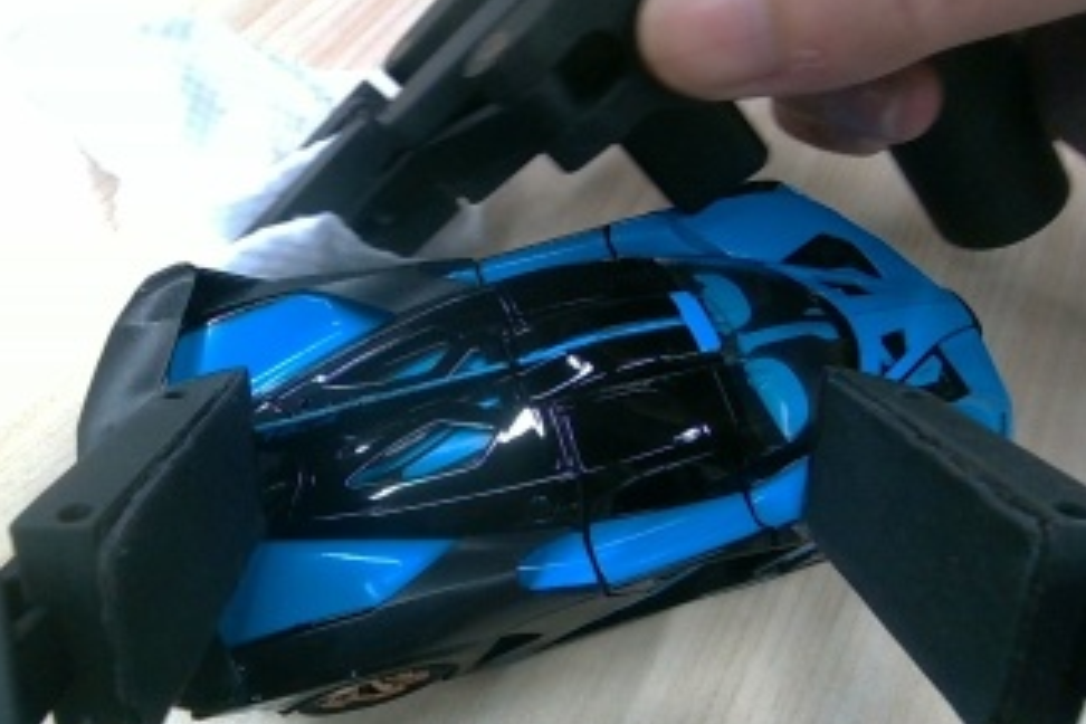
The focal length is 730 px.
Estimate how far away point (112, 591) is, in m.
0.06
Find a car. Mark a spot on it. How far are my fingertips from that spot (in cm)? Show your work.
Where the fingertips would meet: at (529, 407), depth ≈ 11.2 cm
Car: at (537, 407), depth ≈ 10.2 cm
Ahead = object depth - fingertip depth = 10.2 - 11.2 = -1.0 cm
Right of the fingertips ≈ 0.0 cm
Down from the fingertips ≈ -0.1 cm
Total distance = √(ahead² + right² + down²) = √((-1.0)² + 0.0² + (-0.1)²) = 1.0 cm
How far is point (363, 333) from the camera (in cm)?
11.1
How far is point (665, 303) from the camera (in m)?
0.11
